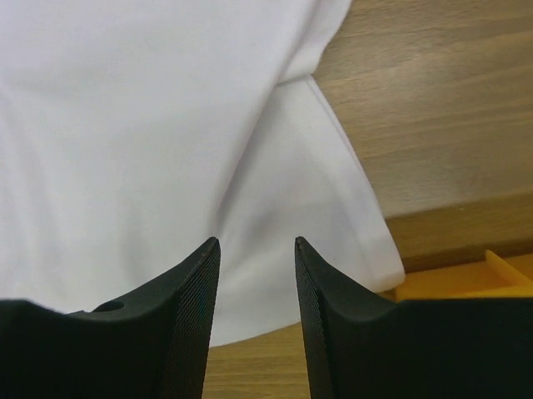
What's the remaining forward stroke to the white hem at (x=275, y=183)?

approximately 1.8 inches

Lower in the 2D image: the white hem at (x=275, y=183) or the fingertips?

the fingertips

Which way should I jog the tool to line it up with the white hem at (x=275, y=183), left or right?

right

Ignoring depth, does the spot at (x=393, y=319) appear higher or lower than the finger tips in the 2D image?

lower

